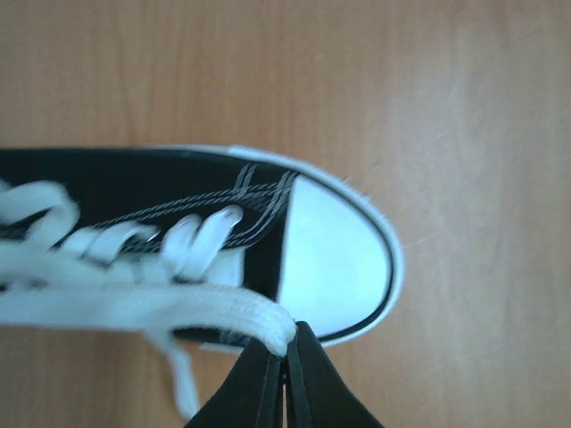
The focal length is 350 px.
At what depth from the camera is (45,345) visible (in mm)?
168

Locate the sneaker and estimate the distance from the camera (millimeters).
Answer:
[134, 178], 144 millimeters

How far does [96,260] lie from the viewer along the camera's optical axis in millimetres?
130

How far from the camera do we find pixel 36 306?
0.419 ft

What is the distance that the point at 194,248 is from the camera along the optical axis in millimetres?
130

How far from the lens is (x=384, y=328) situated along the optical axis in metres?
0.18

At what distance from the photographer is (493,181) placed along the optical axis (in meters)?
0.20

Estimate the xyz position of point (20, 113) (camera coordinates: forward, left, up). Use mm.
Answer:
(175, 132, 52)

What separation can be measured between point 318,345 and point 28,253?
0.389 feet

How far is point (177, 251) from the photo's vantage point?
130 millimetres

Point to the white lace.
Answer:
(134, 303)

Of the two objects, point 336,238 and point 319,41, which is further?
point 319,41

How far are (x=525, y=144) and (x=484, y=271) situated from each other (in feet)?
0.25

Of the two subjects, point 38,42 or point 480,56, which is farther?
point 480,56

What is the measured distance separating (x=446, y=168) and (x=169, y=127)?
0.15 metres

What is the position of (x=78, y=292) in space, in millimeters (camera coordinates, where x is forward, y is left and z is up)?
(126, 74, -28)

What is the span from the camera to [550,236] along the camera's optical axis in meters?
0.20

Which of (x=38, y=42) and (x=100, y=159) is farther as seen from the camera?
(x=38, y=42)

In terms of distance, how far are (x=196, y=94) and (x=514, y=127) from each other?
7.09 inches
